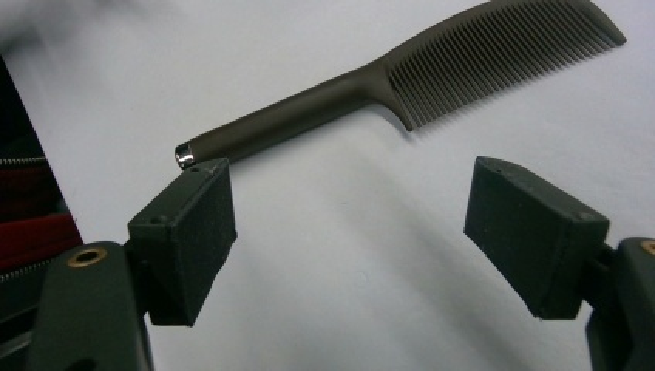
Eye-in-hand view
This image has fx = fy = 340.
point [90, 99] farther than the comb @ [402, 88] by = 85 mm
point [383, 331] farther than point [597, 354] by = 64 mm
point [187, 73] farther than point [549, 150] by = 90 mm
estimated 3D distance, point [559, 163] to the comb @ [402, 88] = 75 mm
3D dist point [187, 73] to point [90, 99] = 86 mm
